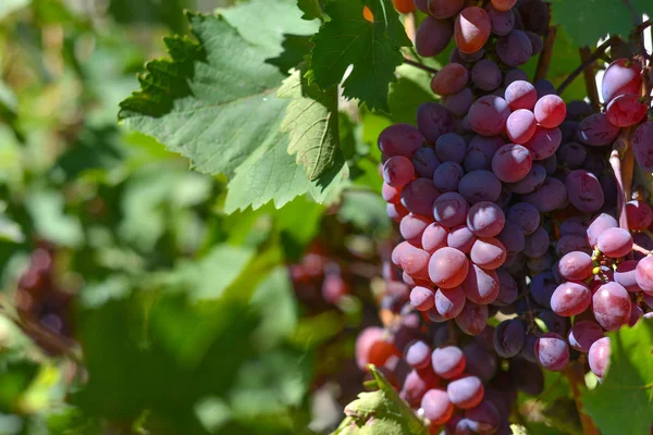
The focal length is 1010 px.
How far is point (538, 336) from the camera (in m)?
0.47
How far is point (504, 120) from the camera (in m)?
0.47
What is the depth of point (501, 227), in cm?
46.3
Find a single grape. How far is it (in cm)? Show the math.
Location: (612, 306)
Edge pixels: (608, 283), (614, 330)
Apparent size = √((614 - 608)² + (330 - 283)²) = 47 px
Physical size ≈ 2.1 cm
Distance from the camera = focal length × physical size / apparent size = 1010 × 2.1 / 47 = 45.1 cm
